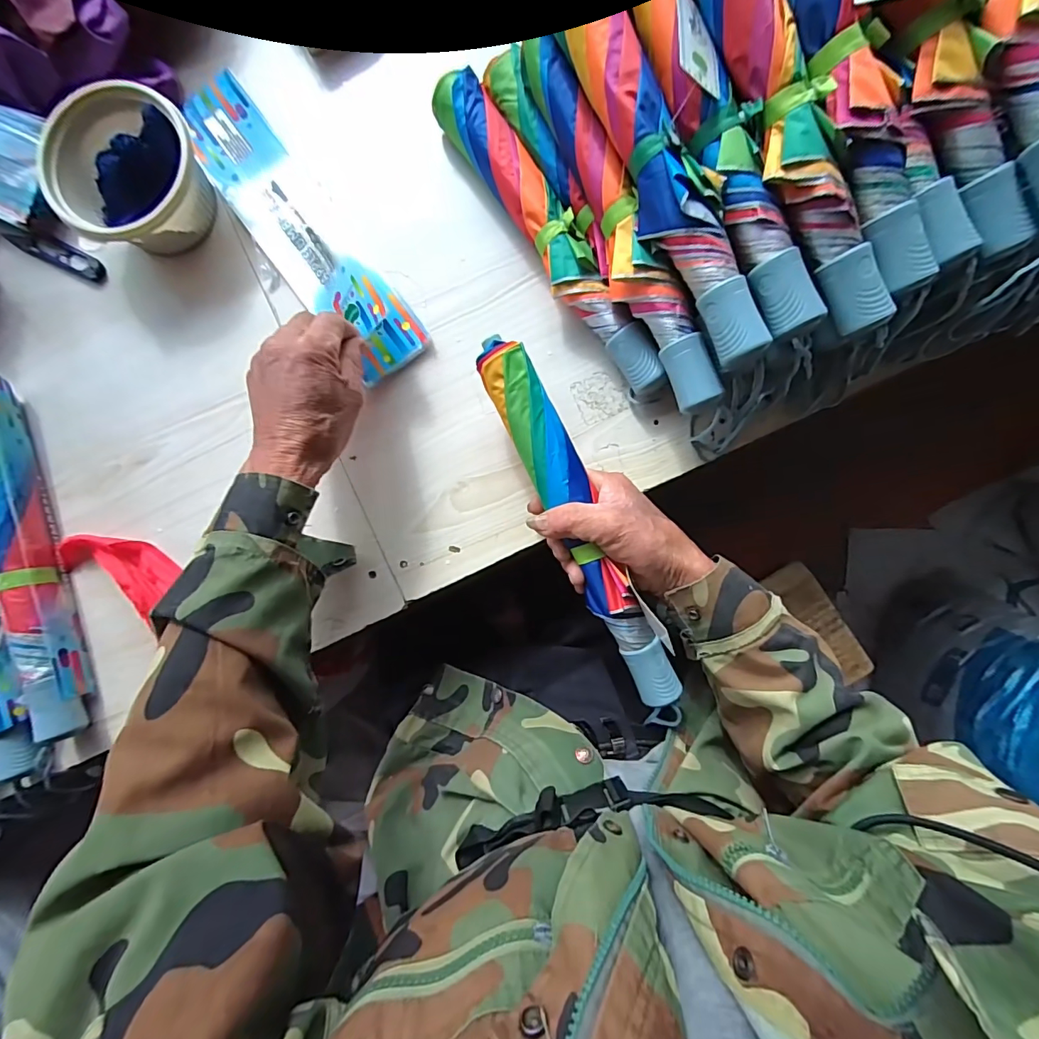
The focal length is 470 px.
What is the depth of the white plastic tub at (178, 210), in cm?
45.2
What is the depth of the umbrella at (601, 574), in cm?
40.9
